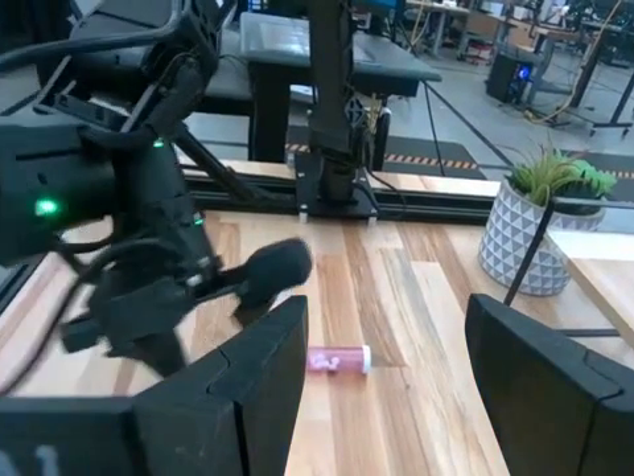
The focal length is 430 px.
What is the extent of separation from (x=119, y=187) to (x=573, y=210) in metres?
0.469

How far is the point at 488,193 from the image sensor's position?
0.785 meters

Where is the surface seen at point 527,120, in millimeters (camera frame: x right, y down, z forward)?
(2152, -1194, 4208)

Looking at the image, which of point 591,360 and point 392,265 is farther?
point 392,265

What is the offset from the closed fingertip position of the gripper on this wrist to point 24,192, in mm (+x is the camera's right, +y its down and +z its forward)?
(-168, -42, 123)

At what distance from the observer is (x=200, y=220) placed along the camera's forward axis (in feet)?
1.028

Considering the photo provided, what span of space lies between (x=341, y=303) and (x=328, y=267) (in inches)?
2.74

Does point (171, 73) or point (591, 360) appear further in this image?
point (171, 73)

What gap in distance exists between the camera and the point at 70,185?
0.814 feet

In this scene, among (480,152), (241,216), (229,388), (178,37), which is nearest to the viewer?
(229,388)

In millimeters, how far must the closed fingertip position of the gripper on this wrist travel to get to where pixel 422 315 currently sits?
420

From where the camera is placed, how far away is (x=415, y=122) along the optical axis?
3.778m

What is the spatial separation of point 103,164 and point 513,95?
5138 millimetres

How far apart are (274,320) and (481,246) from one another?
58.0cm

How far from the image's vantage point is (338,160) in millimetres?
626

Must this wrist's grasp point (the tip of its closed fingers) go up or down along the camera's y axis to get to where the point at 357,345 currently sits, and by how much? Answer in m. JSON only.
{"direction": "down", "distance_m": 0.097}

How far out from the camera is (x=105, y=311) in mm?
259

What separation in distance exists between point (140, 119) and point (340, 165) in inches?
15.60

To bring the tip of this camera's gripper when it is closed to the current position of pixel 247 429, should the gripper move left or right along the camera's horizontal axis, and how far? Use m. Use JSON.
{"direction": "left", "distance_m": 0.030}

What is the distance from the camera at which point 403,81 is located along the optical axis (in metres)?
1.035

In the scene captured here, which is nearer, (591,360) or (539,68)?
(591,360)

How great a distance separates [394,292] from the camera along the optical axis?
53.8cm

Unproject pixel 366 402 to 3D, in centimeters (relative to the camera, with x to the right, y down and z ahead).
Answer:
(4.7, 15.4, 40.0)

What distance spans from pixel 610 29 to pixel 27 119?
516.1cm

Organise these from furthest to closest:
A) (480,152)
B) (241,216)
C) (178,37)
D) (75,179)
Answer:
(480,152) > (241,216) > (178,37) > (75,179)

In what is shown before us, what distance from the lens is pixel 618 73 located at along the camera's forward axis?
4.455m

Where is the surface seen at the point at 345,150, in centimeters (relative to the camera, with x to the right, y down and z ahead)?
(4.0, -12.0, 58.8)
